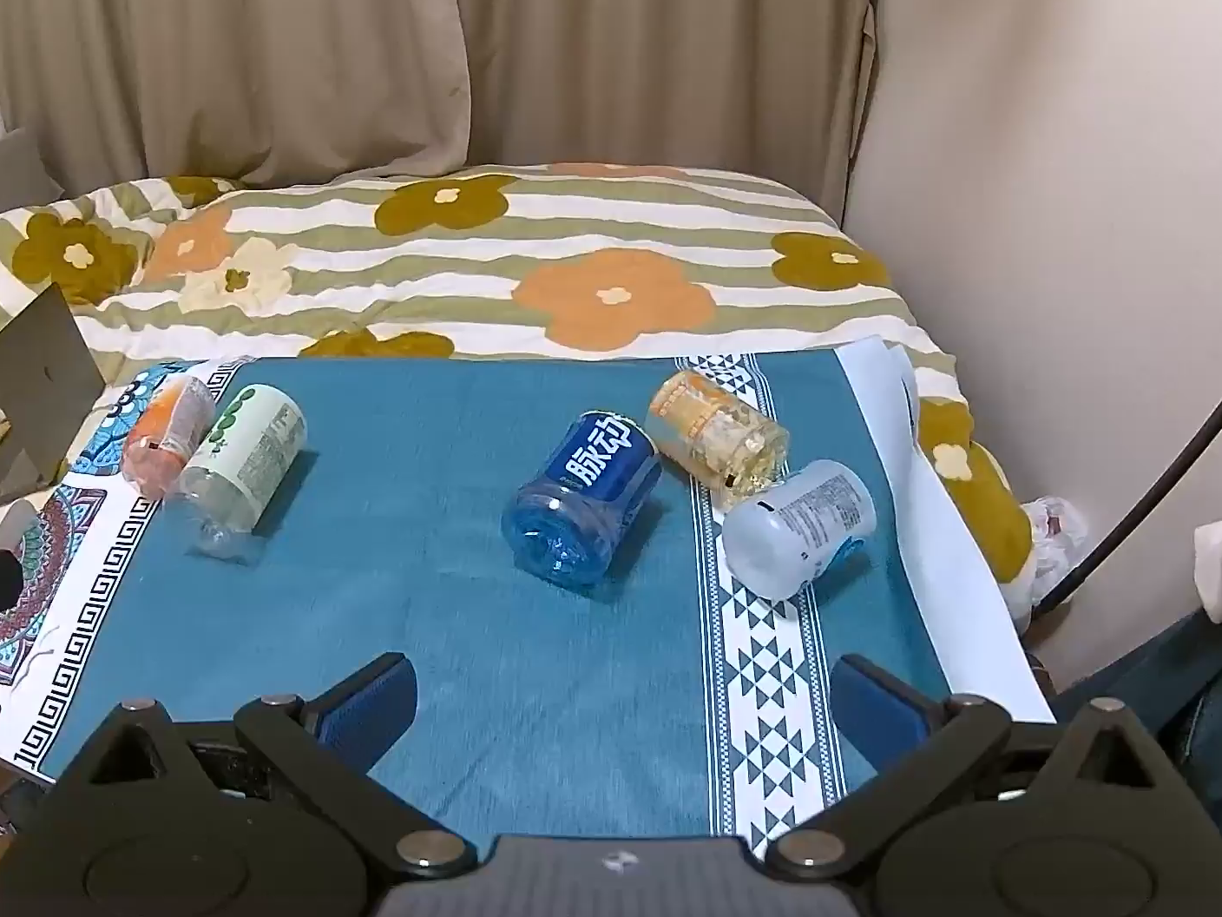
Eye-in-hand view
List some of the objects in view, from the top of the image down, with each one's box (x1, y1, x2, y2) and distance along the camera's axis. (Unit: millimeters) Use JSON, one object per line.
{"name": "translucent white plastic bottle", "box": [177, 385, 306, 558], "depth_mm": 348}
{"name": "blue plastic bottle", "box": [502, 411, 661, 588], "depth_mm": 339}
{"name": "translucent white plastic bottle", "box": [722, 459, 877, 602], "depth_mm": 335}
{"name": "clear plastic bag", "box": [1022, 497, 1090, 604], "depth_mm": 741}

